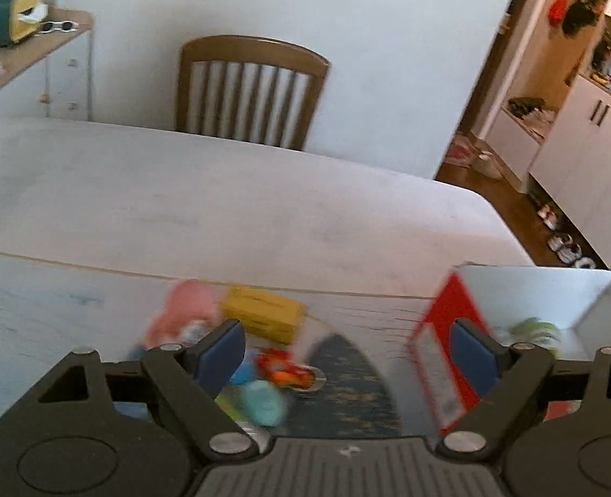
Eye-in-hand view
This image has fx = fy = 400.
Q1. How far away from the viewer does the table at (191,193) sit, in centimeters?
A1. About 51.5 cm.

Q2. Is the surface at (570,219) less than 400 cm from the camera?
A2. Yes

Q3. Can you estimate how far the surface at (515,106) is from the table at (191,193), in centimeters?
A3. Somewhere around 299.0 cm.

